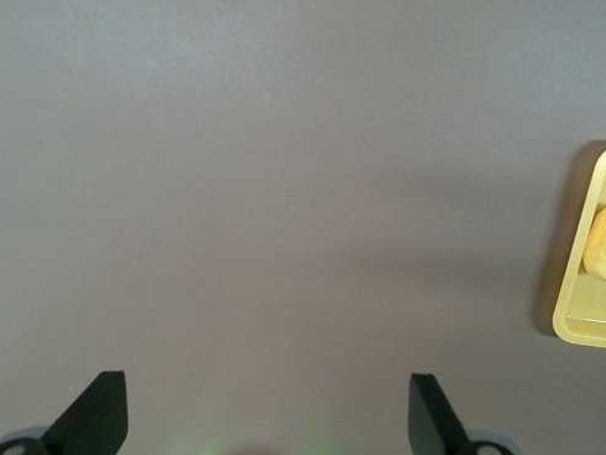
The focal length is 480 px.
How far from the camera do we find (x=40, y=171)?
2.039 ft

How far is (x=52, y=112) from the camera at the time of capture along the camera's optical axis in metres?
0.60

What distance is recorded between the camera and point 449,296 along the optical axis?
2.060ft

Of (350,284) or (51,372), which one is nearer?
(350,284)

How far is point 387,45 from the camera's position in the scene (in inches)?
21.96

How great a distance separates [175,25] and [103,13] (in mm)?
89

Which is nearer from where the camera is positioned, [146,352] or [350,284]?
[350,284]

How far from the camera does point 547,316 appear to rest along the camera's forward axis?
0.63 meters

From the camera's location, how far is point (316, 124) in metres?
0.58

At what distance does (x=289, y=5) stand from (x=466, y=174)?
291mm

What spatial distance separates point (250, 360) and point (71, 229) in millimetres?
301

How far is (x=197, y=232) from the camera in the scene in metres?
0.63

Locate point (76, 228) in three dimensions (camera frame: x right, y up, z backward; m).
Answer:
(-0.304, -0.002, -0.638)

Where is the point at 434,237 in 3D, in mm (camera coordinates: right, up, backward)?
(166, -12, -610)

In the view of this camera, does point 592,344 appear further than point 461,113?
Yes

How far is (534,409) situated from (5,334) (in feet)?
2.47

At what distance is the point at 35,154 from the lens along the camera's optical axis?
616 mm

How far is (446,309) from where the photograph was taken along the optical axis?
632mm

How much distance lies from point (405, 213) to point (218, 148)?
0.25 meters

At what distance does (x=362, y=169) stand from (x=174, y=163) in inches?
9.36

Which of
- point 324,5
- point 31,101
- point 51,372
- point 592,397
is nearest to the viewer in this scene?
point 324,5

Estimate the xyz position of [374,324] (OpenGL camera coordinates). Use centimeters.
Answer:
(9.6, -12.9, -64.4)

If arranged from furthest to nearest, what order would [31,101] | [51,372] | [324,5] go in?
1. [51,372]
2. [31,101]
3. [324,5]
